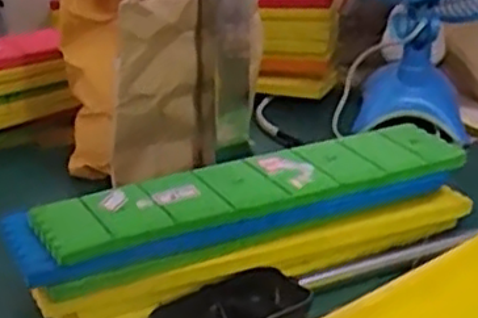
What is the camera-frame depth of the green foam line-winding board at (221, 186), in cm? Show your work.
Edge pixels: (42, 243), (459, 145)
Actual size across the view ≈ 32.5 cm
Size in pixels = √((459 − 42)² + (243 − 145)²) = 428 px
Focal length ≈ 800 px
Distance from the camera = focal length × actual size ÷ size in pixels = 800 × 32.5 ÷ 428 = 60.7 cm
